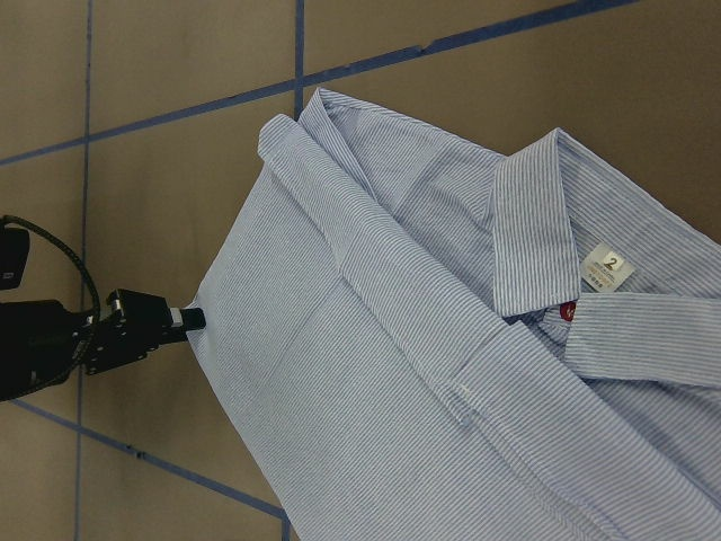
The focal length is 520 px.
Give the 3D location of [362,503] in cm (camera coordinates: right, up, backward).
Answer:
(0.0, -18.3, -40.7)

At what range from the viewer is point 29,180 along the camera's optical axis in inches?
31.19

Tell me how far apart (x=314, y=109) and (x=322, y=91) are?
16 mm

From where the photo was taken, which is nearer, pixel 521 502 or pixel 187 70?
pixel 521 502

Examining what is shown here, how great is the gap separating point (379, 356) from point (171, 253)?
29.2 cm

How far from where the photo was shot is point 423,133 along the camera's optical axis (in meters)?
0.38

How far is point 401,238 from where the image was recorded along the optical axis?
1.243 ft

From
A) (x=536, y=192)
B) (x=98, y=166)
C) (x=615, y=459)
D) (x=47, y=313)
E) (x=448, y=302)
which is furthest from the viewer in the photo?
(x=98, y=166)

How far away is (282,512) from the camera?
469 mm

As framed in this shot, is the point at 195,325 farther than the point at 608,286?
Yes

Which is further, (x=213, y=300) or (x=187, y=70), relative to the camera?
(x=187, y=70)

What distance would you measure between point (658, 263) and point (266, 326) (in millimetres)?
315

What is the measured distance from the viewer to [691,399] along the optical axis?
0.949 ft

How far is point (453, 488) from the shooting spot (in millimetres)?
363

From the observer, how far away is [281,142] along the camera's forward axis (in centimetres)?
44.6

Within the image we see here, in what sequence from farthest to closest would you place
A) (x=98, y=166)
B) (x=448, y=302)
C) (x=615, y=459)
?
(x=98, y=166), (x=448, y=302), (x=615, y=459)

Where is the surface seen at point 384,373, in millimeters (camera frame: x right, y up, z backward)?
(17, -81, -400)

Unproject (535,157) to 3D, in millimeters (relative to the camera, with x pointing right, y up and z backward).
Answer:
(110, 71, -330)

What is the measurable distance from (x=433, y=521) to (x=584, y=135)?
281 mm

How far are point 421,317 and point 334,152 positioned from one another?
0.15 m

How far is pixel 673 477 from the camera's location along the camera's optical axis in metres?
0.28

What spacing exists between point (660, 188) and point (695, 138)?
0.03m

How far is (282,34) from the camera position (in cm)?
47.6
